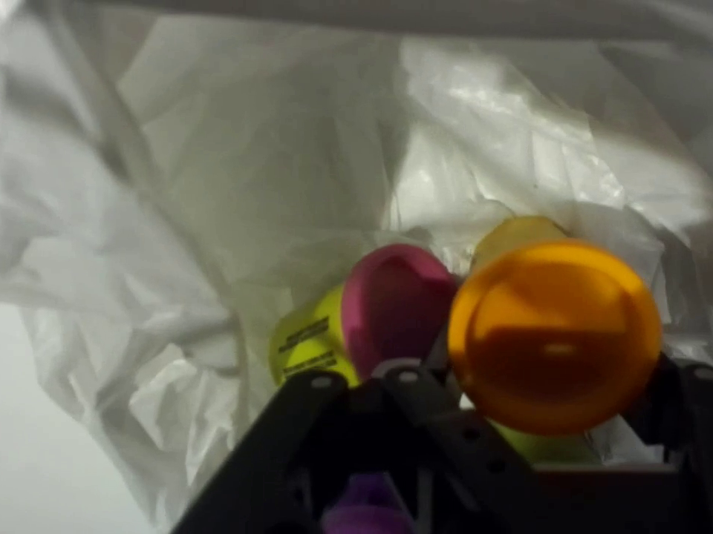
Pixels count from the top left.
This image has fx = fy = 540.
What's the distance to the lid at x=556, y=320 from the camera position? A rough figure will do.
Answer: That's 15 cm.
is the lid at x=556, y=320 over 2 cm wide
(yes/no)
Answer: yes
